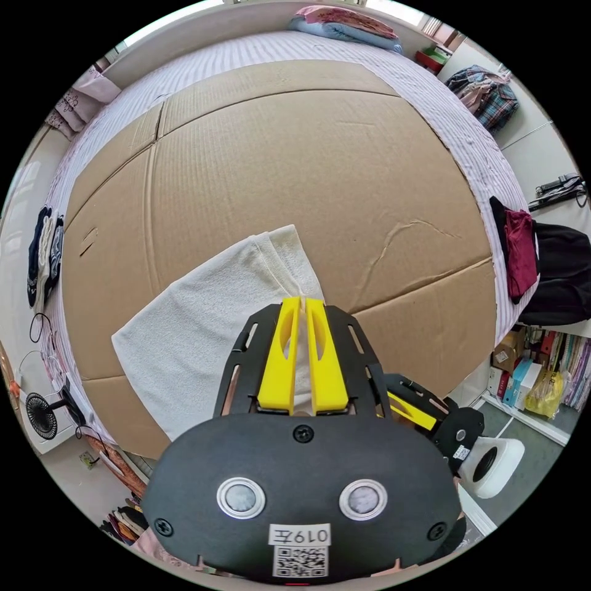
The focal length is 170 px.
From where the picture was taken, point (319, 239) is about 285 mm away.
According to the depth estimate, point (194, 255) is 270 mm from the camera.
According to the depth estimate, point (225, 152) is 267 mm from the camera.
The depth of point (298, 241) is 269 mm.
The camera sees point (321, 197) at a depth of 284 mm.
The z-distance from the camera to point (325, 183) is 283 mm.
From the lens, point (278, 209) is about 278 mm away.
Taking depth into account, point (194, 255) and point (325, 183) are 274 mm apart.
